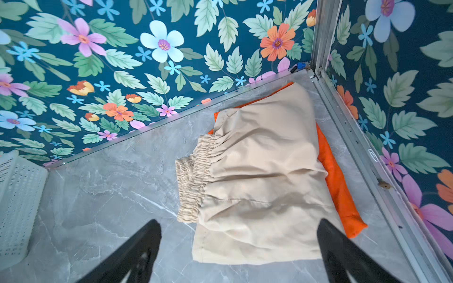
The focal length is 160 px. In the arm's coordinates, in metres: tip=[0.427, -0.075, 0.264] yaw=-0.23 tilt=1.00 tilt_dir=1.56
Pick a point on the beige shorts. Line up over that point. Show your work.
Beige shorts: pixel (265, 171)
Where the gripper would land: (272, 227)
Offset right in the picture ≈ -0.008 m
Offset up in the picture ≈ 0.090 m
Picture right, in the arm's axes = (cos(yaw), sin(yaw)) = (cos(-0.23), sin(-0.23)) = (0.974, -0.228)
Picture up, in the arm's axes = (-sin(yaw), cos(yaw)) = (0.228, 0.974)
Move = offset right × picture right + offset up × picture up = -0.008 × (0.974, -0.228) + 0.090 × (0.228, 0.974) = (0.013, 0.089) m
Target = tip + move = (0.427, -0.075) + (0.013, 0.089) = (0.440, 0.014) m
Distance to move = √(0.013² + 0.089²) = 0.090 m
Already lined up (within 0.02 m)? 0.090 ≥ 0.02, so no
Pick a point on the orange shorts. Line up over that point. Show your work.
Orange shorts: pixel (335, 181)
Where the gripper would land: (272, 227)
Offset right in the picture ≈ 0.112 m
Offset up in the picture ≈ 0.067 m
Picture right, in the arm's axes = (cos(yaw), sin(yaw)) = (cos(-0.23), sin(-0.23)) = (0.974, -0.228)
Picture up, in the arm's axes = (-sin(yaw), cos(yaw)) = (0.228, 0.974)
Move = offset right × picture right + offset up × picture up = 0.112 × (0.974, -0.228) + 0.067 × (0.228, 0.974) = (0.124, 0.040) m
Target = tip + move = (0.427, -0.075) + (0.124, 0.040) = (0.551, -0.035) m
Distance to move = √(0.124² + 0.040²) = 0.130 m
Already lined up (within 0.02 m)? 0.130 ≥ 0.02, so no
